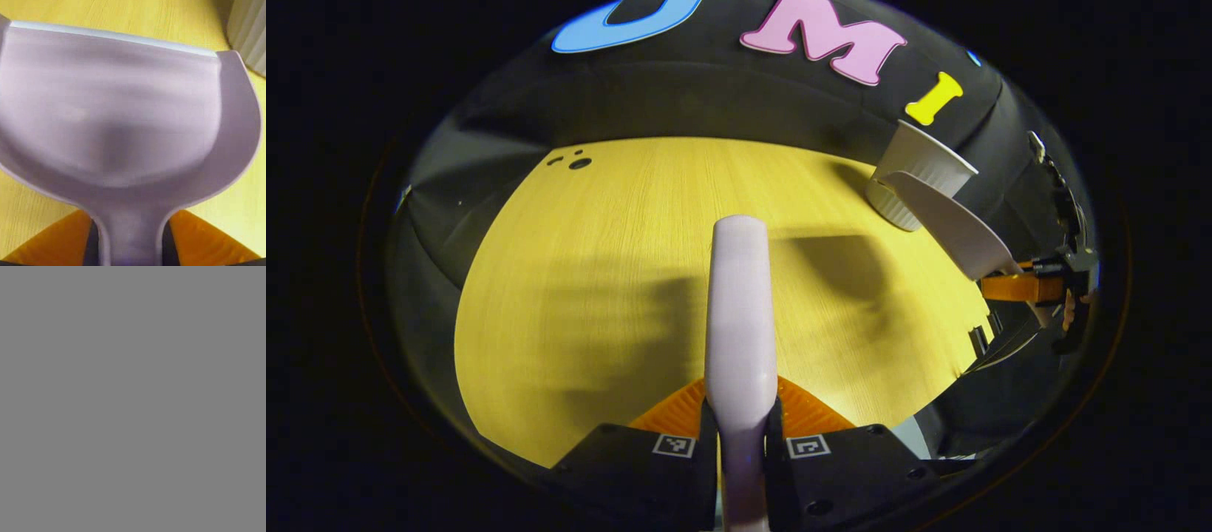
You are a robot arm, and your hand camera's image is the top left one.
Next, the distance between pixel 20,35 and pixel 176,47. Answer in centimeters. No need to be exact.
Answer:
12 centimeters
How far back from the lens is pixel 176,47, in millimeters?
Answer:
188 millimeters
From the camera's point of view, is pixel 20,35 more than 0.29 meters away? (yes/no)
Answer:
No
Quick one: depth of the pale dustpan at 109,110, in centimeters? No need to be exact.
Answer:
18 centimeters
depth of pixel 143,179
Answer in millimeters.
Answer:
168 millimeters
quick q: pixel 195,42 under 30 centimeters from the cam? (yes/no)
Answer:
Yes
